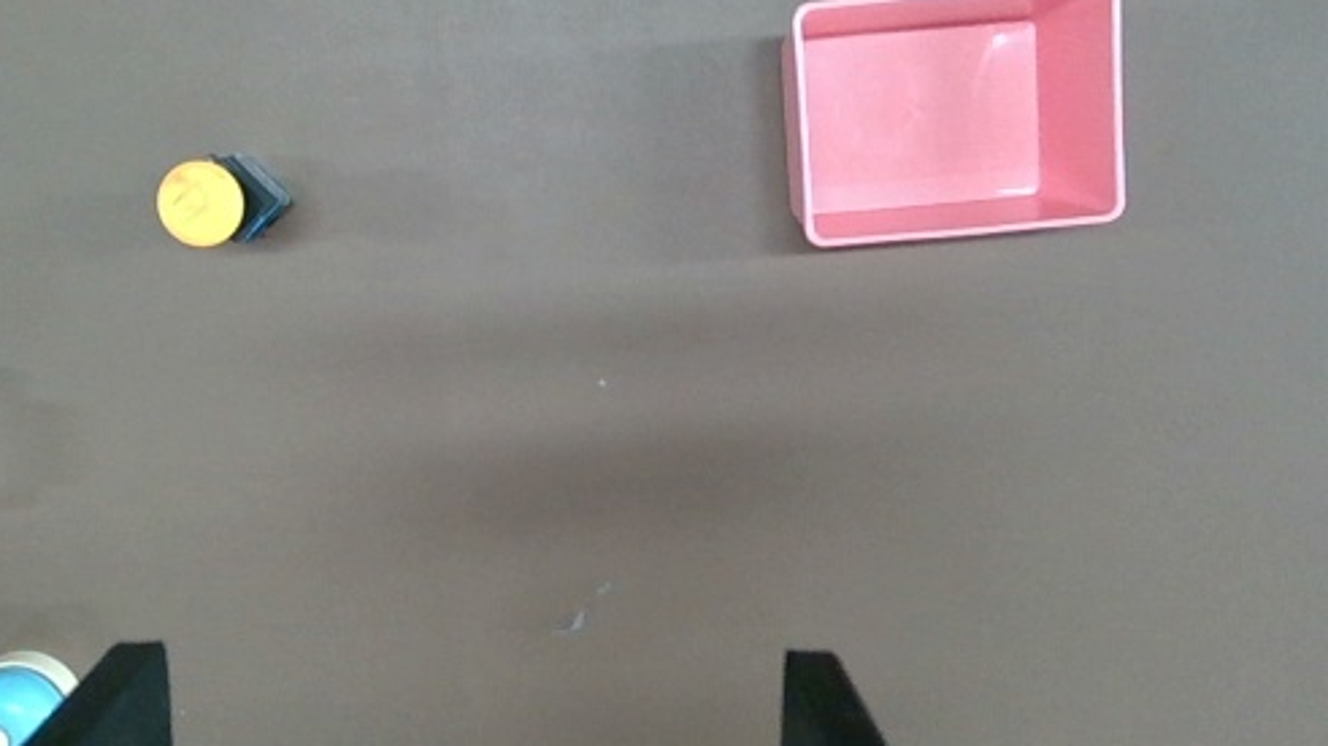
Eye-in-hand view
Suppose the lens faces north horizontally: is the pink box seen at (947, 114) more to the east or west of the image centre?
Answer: east
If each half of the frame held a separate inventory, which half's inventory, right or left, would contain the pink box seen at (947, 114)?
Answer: right
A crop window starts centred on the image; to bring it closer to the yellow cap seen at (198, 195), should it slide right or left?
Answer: left
